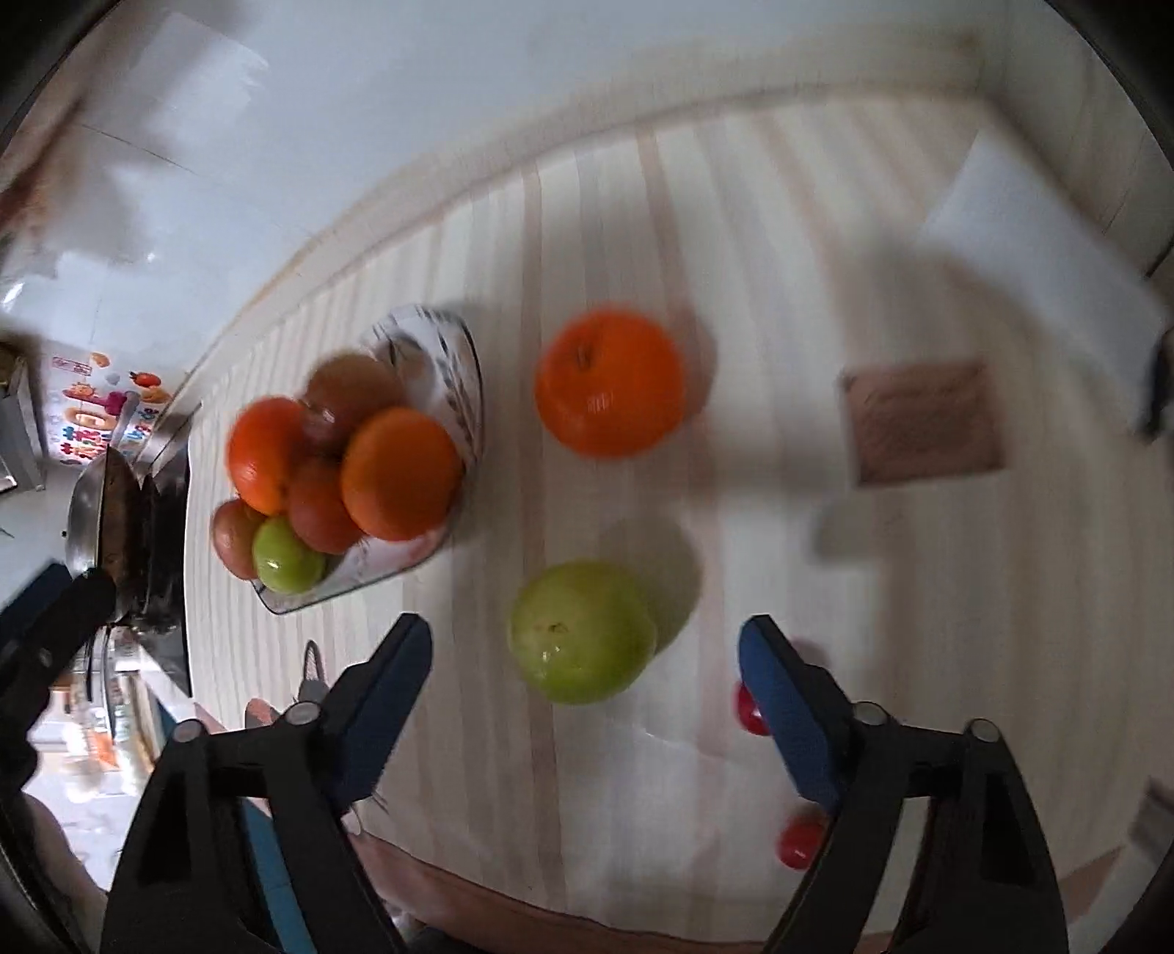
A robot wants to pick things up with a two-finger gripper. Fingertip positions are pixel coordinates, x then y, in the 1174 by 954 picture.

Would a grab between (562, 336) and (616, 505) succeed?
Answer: Yes

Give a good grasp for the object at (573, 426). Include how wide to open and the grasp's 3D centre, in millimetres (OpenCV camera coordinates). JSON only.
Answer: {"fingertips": [[555, 467], [688, 326]], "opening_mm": 82, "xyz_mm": [16, -42, 185]}

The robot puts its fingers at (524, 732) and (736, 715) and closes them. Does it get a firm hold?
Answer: No

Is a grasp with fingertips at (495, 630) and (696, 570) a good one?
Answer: Yes

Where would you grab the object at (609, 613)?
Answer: [[564, 539], [621, 719]]

